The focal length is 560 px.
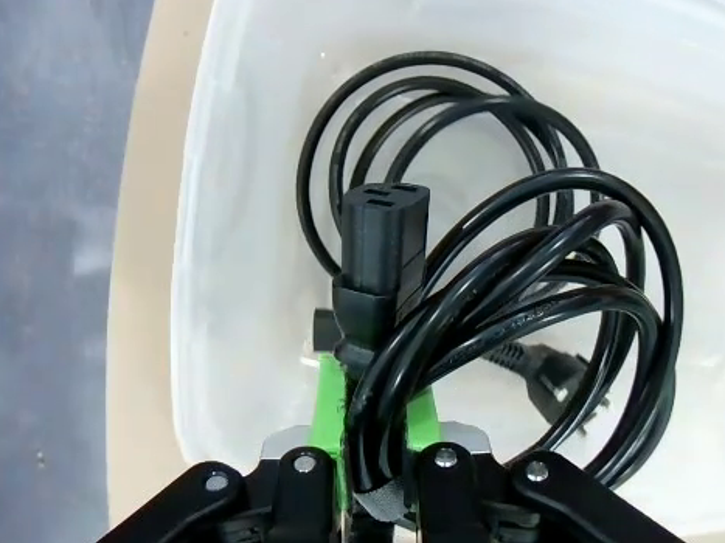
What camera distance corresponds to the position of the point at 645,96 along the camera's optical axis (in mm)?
257

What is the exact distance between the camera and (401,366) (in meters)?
0.127

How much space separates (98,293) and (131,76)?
48.5 cm

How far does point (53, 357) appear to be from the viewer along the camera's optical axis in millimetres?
1203

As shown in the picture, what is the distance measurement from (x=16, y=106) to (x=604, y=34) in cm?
130.2

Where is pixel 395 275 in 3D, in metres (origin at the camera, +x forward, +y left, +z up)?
(0.126, -0.007, -0.001)

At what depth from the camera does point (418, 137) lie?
0.773 feet

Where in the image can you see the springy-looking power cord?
(384, 239)

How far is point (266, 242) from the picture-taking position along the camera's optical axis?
25.6cm

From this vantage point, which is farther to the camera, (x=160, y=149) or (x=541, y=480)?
(x=160, y=149)

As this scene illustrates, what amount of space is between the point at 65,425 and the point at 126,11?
991 millimetres

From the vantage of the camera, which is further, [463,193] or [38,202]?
[38,202]

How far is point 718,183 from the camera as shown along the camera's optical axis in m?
0.275

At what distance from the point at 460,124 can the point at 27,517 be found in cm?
162.4

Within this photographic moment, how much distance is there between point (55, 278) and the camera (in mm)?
1169

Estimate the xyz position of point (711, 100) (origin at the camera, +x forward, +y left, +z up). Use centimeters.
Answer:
(24.7, -18.4, 8.9)

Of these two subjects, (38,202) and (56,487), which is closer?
(38,202)

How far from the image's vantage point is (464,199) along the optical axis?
0.278 metres
